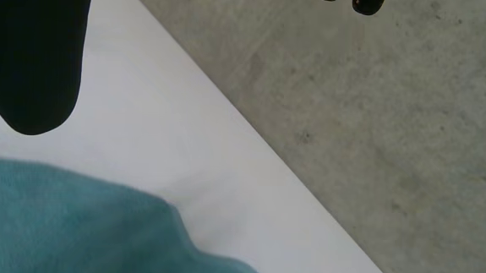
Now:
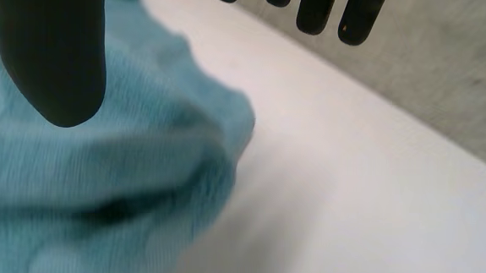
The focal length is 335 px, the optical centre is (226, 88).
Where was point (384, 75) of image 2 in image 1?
[320, 177]
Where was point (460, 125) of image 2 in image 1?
[374, 240]
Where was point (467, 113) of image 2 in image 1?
[383, 231]
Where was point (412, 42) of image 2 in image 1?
[350, 155]
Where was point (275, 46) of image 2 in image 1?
[229, 126]
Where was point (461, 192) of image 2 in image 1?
out of view
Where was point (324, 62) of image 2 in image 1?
[271, 150]
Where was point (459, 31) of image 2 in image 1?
[390, 158]
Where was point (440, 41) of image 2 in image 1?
[373, 162]
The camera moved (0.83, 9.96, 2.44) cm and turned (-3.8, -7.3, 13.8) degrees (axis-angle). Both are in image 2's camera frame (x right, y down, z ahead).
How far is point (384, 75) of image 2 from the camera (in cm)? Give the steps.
Same point in image 1: (320, 177)
Lens distortion: small
Corrected for the turn = (320, 177) rotated by (3.8, 7.3, -13.8) degrees = (383, 127)
Parallax in y = 127 - 75 = 52 px
Pixels from centre = 127 - 88 = 39 px
Depth = (focal length * move down - pixels from centre * move ahead) / parallax = (335 * 9.96 - 39 * 2.44) / 52 = (3336.6 - 95.16) / 52 = 3241.44 / 52 = 62.3 cm
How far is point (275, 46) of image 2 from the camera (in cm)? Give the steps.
Same point in image 1: (229, 126)
Lens distortion: small
Corrected for the turn = (229, 126) rotated by (3.8, 7.3, -13.8) degrees = (278, 97)
Parallax in y = 97 - 46 = 51 px
Pixels from centre = 97 - 88 = 9 px
Depth = (focal length * move down - pixels from centre * move ahead) / parallax = (335 * 9.96 - 9 * 2.44) / 51 = (3336.6 - 21.96) / 51 = 3314.64 / 51 = 65.0 cm
